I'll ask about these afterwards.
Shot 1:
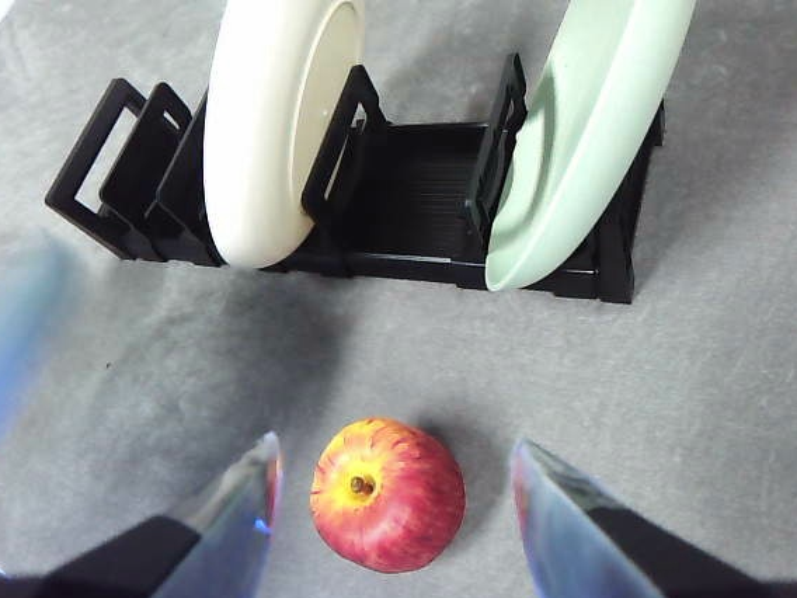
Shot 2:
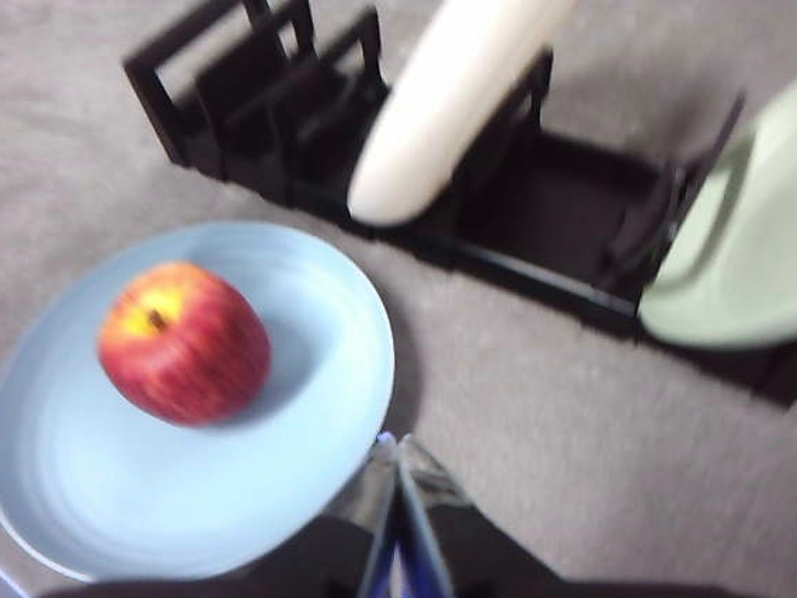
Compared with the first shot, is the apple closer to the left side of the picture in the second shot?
yes
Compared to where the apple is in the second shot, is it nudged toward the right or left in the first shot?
right
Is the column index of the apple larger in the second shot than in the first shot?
no
